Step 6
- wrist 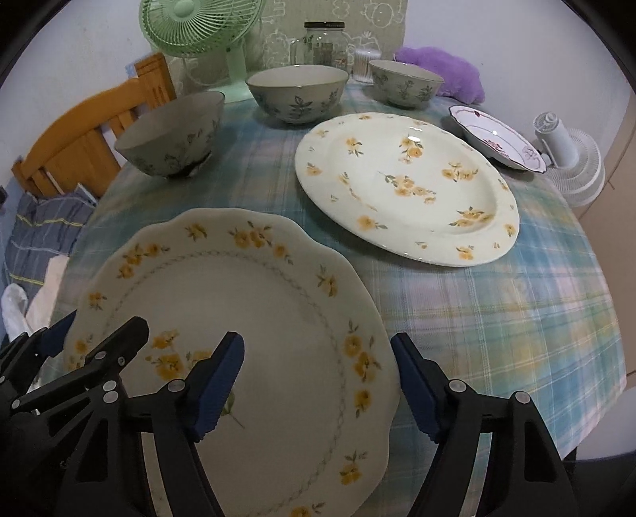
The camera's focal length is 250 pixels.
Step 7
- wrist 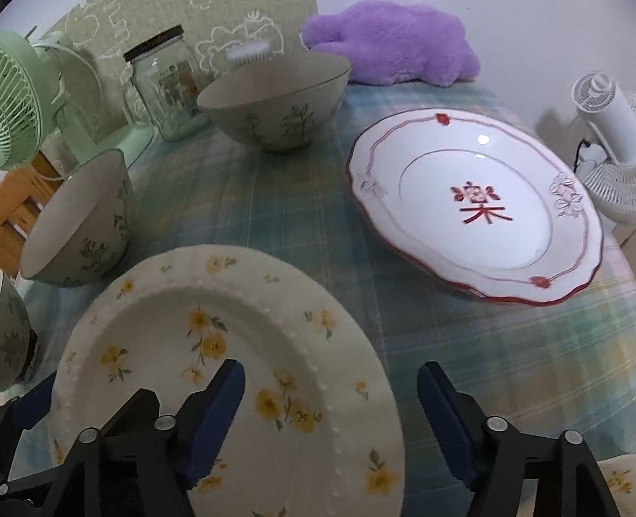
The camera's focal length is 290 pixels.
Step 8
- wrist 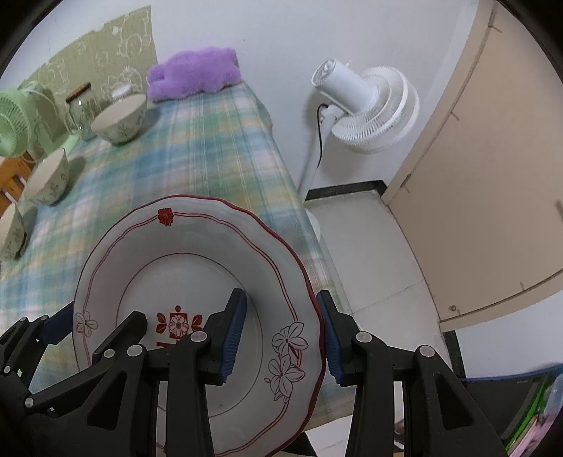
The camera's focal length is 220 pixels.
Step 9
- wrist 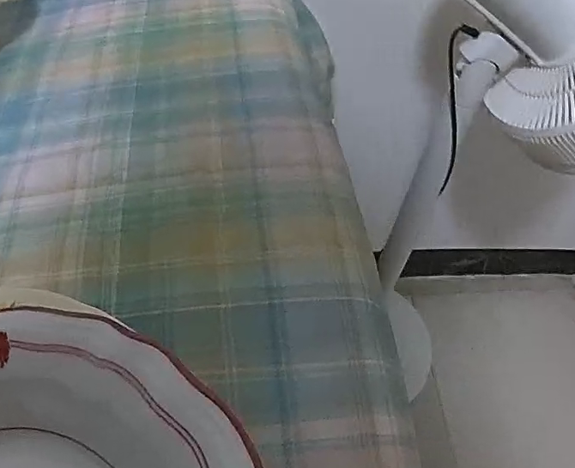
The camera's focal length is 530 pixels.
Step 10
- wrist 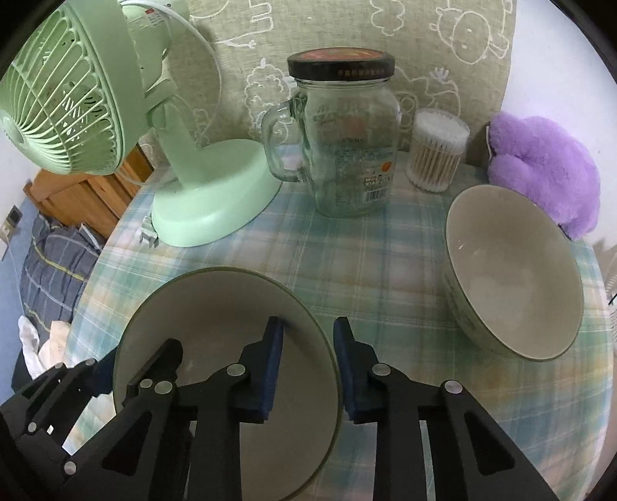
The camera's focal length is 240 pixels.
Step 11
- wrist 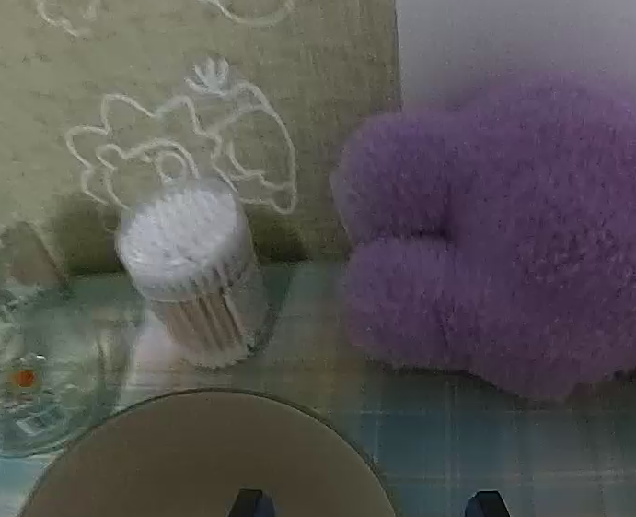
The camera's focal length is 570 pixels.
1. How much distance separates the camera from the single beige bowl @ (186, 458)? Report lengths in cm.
17.1 cm.
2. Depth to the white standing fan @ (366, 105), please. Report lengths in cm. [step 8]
43.2 cm.
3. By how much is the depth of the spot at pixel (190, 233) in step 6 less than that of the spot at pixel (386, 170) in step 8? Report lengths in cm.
91.8 cm.
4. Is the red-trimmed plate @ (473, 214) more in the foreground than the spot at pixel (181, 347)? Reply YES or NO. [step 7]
NO.
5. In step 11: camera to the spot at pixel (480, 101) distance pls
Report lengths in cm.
22.6 cm.
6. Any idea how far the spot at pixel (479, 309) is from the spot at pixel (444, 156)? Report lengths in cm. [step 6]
16.5 cm.
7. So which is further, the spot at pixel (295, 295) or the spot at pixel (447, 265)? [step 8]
The spot at pixel (447, 265).
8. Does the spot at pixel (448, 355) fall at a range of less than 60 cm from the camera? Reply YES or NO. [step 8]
NO.
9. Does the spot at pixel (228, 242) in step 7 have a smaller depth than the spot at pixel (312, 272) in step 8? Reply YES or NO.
YES.
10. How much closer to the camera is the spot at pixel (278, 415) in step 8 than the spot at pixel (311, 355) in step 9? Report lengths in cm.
12.4 cm.
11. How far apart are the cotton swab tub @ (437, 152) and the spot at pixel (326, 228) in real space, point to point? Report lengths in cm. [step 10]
12.7 cm.
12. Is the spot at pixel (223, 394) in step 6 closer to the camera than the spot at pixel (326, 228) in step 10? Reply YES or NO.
YES.
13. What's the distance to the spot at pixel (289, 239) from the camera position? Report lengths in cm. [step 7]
18.1 cm.
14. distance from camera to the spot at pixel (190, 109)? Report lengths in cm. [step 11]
26.7 cm.
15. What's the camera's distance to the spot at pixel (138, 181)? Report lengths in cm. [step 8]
27.2 cm.
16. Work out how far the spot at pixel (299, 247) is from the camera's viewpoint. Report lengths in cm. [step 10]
20.3 cm.
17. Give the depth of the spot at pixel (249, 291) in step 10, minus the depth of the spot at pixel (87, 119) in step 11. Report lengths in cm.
-15.4 cm.
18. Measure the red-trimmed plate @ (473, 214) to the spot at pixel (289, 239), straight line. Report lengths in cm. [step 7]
12.0 cm.
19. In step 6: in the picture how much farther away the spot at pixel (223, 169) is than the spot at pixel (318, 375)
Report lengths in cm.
11.0 cm.
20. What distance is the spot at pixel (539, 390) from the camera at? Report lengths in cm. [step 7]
10.4 cm.
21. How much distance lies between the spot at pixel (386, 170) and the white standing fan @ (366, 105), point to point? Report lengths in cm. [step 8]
73.6 cm.
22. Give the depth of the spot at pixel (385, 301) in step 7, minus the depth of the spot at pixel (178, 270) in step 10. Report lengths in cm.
-5.8 cm.
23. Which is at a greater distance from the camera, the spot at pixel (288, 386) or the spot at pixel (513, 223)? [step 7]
The spot at pixel (513, 223).
